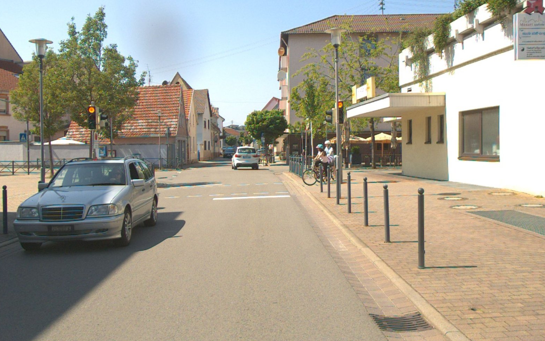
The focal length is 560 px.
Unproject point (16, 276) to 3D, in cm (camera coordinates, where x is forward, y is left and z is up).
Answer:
(722, 328, -129)

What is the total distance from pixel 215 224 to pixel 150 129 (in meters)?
42.9

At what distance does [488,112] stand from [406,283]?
41.1 feet

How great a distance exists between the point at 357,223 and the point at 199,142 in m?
62.4

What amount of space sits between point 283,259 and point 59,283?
2978 millimetres

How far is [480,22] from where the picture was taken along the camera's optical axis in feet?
56.5

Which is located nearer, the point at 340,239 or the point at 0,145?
the point at 340,239

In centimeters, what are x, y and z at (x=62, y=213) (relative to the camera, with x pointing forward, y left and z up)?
(882, 330, -63)

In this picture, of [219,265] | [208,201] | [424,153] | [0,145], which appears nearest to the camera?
[219,265]

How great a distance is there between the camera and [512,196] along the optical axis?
47.9ft

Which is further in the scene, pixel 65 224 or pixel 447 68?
pixel 447 68

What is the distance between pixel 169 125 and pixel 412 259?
4702 centimetres

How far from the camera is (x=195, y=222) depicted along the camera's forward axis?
1224 cm

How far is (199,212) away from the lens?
46.6 feet

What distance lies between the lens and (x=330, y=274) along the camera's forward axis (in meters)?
7.15

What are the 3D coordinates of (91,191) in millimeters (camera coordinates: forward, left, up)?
(9310, 2991, -326)

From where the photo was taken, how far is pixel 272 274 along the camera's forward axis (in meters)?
7.09

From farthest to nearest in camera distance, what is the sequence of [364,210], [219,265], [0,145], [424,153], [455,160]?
[0,145] → [424,153] → [455,160] → [364,210] → [219,265]

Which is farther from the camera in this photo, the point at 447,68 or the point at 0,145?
the point at 0,145

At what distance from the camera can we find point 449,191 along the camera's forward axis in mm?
16308

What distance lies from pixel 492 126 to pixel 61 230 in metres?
13.4

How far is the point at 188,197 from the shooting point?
59.9ft

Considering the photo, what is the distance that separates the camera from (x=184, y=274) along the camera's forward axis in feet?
23.2
